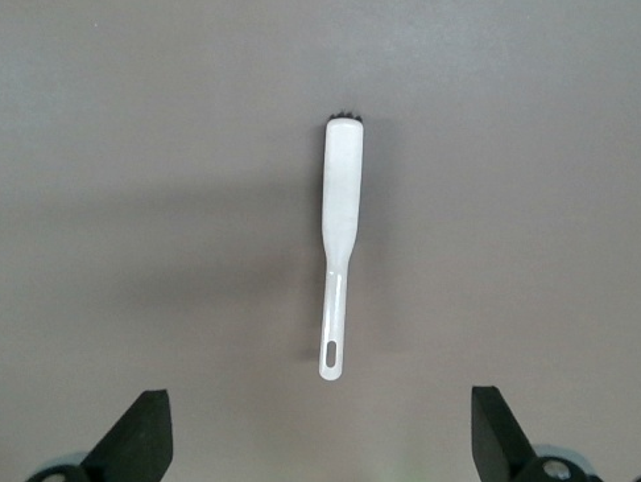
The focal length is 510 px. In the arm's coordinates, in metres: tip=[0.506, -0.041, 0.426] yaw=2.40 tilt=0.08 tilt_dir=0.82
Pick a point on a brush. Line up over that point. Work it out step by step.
Brush: pixel (342, 196)
Going straight down, the gripper lands at: (341, 196)
Gap right in the image: about 0.000 m
Gap up in the image: about 0.000 m
Image right, in the arm's axes = (cos(yaw), sin(yaw)) = (cos(2.40), sin(2.40)) = (-0.737, 0.675)
Image up, in the arm's axes = (-sin(yaw), cos(yaw)) = (-0.675, -0.737)
Move = gap right * image right + gap up * image up = 0.000 * (-0.737, 0.675) + 0.000 * (-0.675, -0.737) = (0.000, 0.000) m
New position = tip + move = (0.506, -0.041) + (0.000, 0.000) = (0.506, -0.041) m
Length of the move = sqrt(0.000^2 + 0.000^2) = 0.000 m
Already lined up (within 0.02 m)? 0.000 < 0.02, so yes
